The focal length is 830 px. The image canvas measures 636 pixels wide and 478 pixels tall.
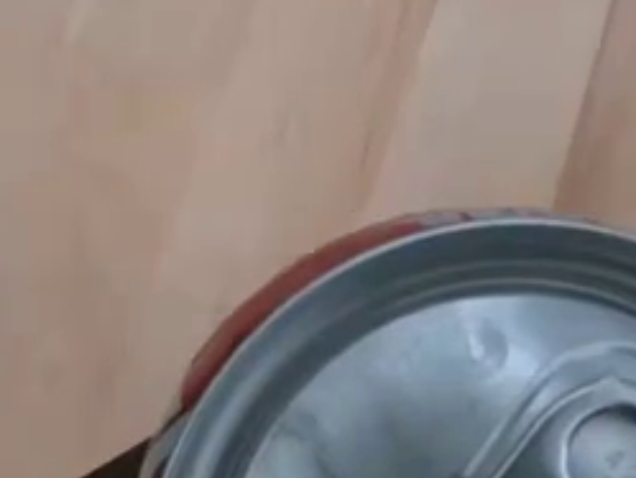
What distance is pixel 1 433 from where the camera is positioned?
20.5 centimetres

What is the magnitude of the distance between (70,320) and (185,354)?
3.0 cm

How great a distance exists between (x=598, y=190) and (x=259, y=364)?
170 millimetres

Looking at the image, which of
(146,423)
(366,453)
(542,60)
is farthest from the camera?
(542,60)

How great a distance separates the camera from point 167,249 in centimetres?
21.5

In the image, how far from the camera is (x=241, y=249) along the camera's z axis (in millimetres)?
214

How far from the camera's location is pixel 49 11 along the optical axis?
233 millimetres

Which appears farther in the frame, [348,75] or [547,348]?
[348,75]

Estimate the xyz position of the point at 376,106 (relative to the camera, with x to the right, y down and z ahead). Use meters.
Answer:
(0.016, -0.035, 0.223)

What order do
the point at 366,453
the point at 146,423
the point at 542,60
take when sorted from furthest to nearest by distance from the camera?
the point at 542,60, the point at 146,423, the point at 366,453

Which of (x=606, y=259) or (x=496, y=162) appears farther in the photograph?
(x=496, y=162)

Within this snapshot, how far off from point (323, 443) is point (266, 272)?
0.15m

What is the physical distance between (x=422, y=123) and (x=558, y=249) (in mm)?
158

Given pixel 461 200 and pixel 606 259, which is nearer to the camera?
pixel 606 259

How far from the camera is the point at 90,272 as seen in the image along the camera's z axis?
0.21 meters

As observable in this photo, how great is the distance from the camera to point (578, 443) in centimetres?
6.2

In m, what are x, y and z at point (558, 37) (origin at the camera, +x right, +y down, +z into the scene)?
(0.066, -0.055, 0.226)

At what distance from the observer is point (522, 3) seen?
0.750 feet

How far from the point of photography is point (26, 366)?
20.9 cm

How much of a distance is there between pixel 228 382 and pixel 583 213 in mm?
167

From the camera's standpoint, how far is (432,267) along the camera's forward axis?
0.07 metres

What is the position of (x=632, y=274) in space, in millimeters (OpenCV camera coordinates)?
(26, 3, 66)
